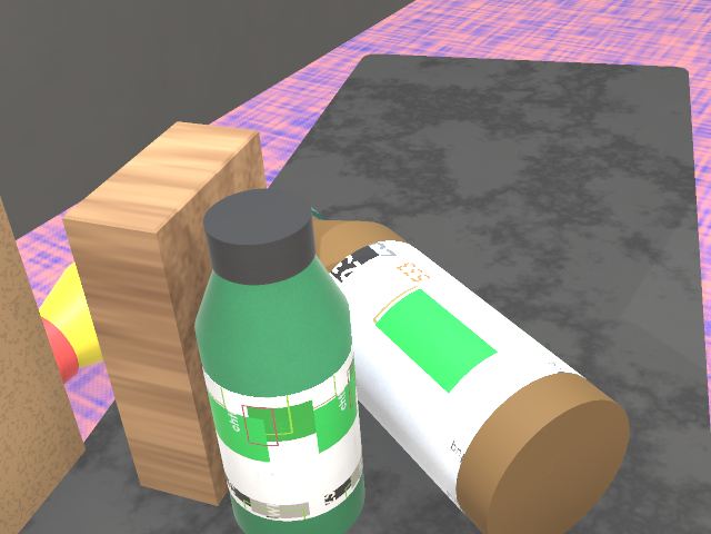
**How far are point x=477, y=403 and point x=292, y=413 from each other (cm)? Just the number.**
5.6

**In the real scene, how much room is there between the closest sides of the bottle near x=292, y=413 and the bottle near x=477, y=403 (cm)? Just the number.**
0.8

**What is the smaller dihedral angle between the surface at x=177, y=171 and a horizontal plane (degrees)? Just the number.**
0

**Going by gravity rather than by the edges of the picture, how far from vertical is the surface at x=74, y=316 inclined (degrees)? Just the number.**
50

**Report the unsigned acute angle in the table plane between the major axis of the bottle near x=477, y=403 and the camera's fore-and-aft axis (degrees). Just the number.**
29

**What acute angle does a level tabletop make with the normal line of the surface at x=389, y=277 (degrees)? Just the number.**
81

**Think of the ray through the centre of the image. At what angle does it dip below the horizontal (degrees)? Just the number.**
34

